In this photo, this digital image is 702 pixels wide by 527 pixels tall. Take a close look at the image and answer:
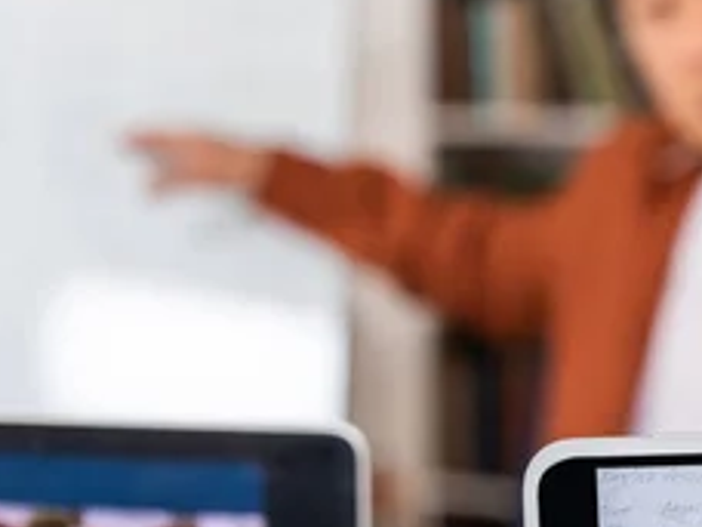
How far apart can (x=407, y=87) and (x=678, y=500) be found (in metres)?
2.36

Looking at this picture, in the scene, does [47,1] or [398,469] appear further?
[398,469]

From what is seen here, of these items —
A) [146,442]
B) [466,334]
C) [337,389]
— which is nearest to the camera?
[146,442]

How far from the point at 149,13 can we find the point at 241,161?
176 mm

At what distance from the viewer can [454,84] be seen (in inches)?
114

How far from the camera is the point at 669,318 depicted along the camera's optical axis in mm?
1457

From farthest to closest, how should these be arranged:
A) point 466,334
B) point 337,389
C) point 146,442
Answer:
point 466,334, point 337,389, point 146,442

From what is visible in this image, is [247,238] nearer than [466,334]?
Yes

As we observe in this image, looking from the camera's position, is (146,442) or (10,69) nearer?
(146,442)

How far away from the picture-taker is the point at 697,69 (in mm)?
1329

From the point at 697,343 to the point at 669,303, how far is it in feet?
0.20

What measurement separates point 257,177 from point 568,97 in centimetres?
144

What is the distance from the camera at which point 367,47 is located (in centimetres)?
295

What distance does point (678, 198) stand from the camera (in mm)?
1522

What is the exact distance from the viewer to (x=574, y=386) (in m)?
1.49

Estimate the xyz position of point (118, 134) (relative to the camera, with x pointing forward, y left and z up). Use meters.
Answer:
(1.53, 0.22, 0.12)

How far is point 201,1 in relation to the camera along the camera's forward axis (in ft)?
5.00

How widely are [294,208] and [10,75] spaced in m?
0.31

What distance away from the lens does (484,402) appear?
287 centimetres

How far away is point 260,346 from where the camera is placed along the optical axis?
1.46 m

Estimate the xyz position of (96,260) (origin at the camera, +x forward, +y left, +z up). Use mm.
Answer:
(1524, 241, 3)

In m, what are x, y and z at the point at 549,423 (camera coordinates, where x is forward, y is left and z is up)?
(1.58, -0.20, -0.16)

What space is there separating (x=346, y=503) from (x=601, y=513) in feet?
0.52
